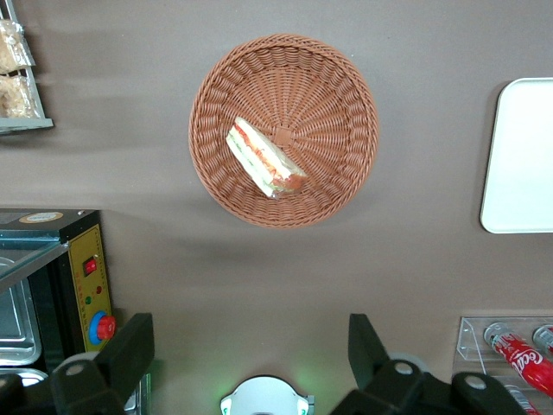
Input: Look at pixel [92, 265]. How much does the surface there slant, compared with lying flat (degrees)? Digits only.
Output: 89
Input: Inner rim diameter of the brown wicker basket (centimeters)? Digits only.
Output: 28
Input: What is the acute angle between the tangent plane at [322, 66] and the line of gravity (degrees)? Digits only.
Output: 29
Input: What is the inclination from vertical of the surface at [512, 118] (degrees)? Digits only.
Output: 89
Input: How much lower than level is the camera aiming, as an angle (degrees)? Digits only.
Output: 75
